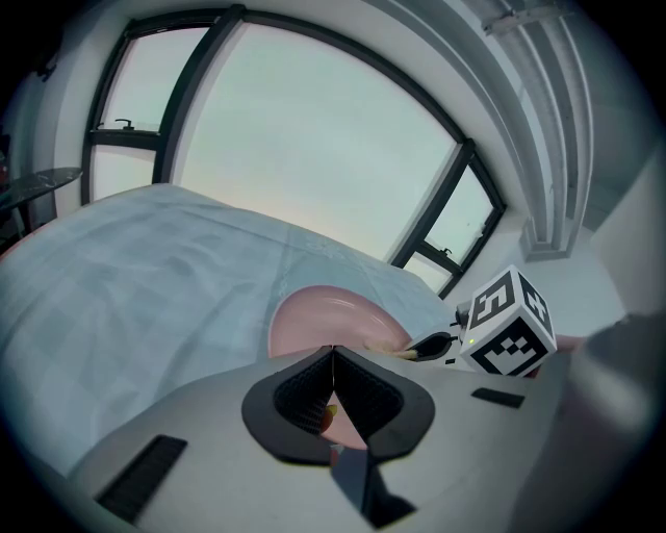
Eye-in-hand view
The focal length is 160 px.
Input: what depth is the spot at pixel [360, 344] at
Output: About 9.7 inches.
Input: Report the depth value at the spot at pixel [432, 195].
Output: 37.2 inches or so.
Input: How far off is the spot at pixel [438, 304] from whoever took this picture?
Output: Its depth is about 25.1 inches.
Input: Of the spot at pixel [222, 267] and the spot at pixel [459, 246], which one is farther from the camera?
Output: The spot at pixel [459, 246] is the farther one.
